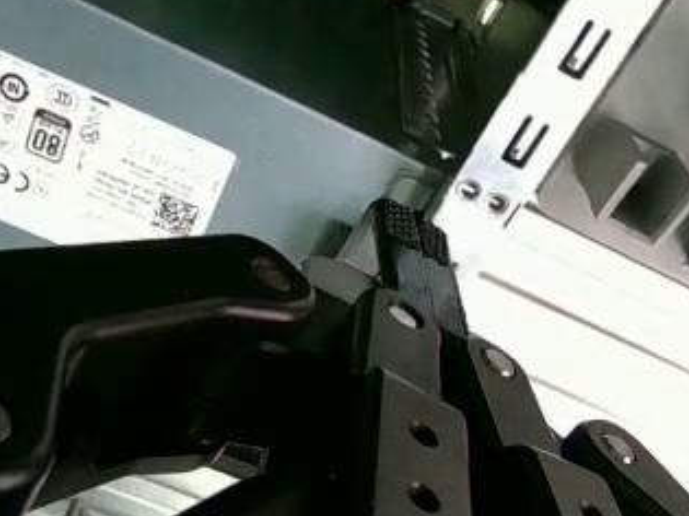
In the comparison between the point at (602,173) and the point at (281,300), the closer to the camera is the point at (281,300).
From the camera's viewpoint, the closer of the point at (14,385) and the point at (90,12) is the point at (14,385).
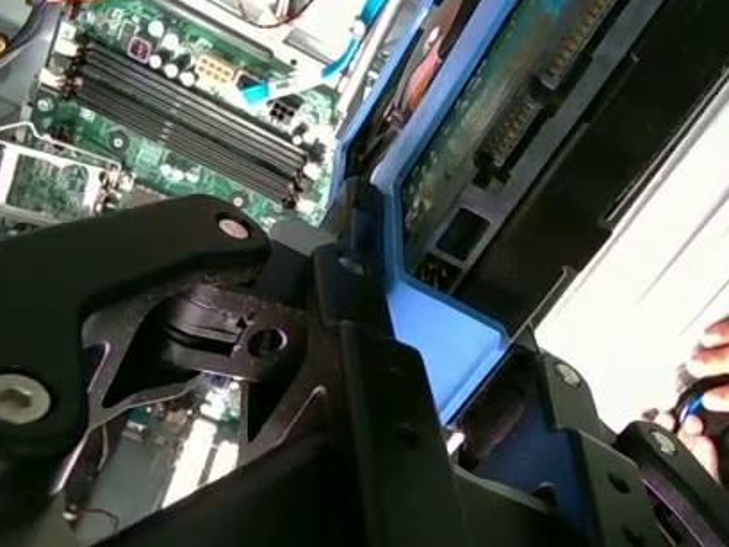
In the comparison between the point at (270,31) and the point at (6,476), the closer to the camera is the point at (6,476).
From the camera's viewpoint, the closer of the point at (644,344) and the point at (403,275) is the point at (403,275).
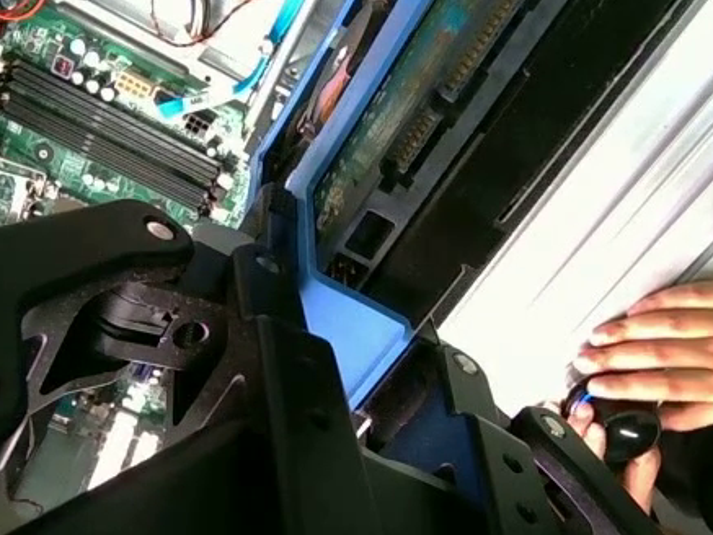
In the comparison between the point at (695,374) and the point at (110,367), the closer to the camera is the point at (110,367).
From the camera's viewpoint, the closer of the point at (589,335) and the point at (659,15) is the point at (659,15).
